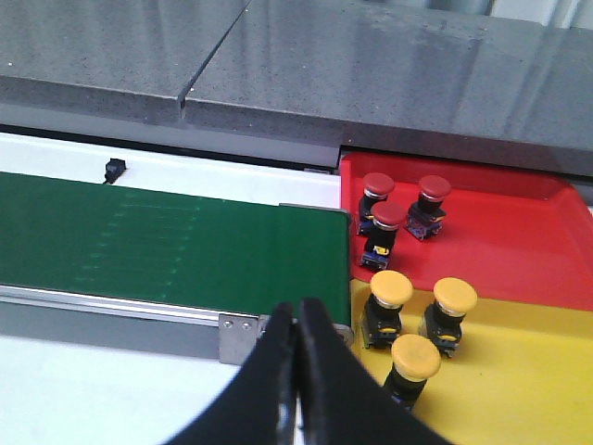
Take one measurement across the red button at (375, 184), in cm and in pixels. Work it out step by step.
Actual size: about 3.6 cm
Endpoints: (363, 184), (394, 184)
Size in the image = 394 - 363 = 31 px
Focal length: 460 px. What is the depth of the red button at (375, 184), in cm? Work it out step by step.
Depth = focal length * actual size / size in the image = 460 * 3.6 / 31 = 53.4 cm
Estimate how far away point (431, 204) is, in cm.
53.8
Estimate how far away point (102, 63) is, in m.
0.672
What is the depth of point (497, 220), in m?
0.615
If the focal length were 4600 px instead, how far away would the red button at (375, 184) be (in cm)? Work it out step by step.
Depth = focal length * actual size / size in the image = 4600 * 3.6 / 31 = 534.2 cm
